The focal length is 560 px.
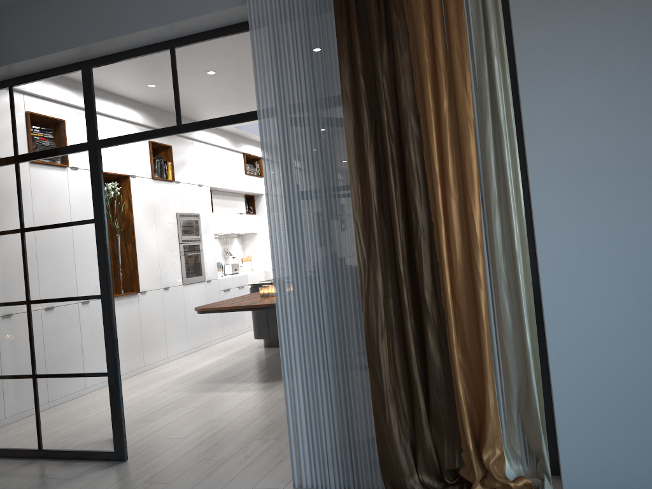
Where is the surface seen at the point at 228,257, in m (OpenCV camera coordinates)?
(-1.76, 0.50, 10.17)

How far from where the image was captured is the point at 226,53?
3.50m

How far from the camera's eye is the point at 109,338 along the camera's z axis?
12.4ft

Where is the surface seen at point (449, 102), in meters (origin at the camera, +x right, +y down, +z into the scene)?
(0.61, -0.63, 2.78)

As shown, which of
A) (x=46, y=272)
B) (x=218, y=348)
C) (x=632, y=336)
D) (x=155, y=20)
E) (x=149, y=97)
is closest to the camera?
(x=632, y=336)

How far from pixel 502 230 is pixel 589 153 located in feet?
1.77

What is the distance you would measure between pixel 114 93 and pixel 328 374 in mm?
2326

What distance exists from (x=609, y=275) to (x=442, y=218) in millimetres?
806

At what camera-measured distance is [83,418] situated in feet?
12.6

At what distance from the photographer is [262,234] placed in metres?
10.7

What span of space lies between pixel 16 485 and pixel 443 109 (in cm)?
339

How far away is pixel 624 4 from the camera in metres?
2.60

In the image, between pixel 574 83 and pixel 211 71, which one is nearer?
pixel 574 83

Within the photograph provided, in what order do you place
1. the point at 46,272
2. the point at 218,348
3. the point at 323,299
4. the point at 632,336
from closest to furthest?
1. the point at 632,336
2. the point at 323,299
3. the point at 46,272
4. the point at 218,348

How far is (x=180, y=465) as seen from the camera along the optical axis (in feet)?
11.7

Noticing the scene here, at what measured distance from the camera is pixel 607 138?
2627mm

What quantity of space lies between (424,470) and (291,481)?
2.72ft

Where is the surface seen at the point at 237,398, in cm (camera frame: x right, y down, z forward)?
(-80, 152, 508)

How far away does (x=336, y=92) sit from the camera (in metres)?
3.00

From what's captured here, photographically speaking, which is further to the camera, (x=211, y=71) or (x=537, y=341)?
(x=211, y=71)

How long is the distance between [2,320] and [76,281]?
72cm

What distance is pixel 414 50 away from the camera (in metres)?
2.85
